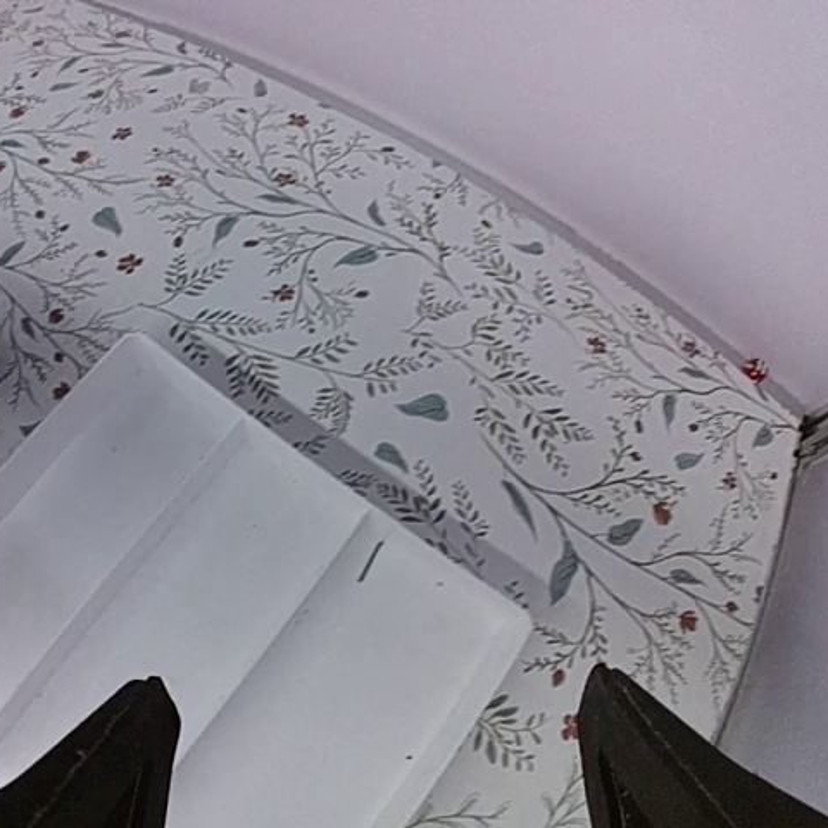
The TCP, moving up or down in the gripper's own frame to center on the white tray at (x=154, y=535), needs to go 3.9 inches down.
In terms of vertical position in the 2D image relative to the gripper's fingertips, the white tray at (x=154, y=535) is further up.
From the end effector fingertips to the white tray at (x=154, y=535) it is 9.1 inches.
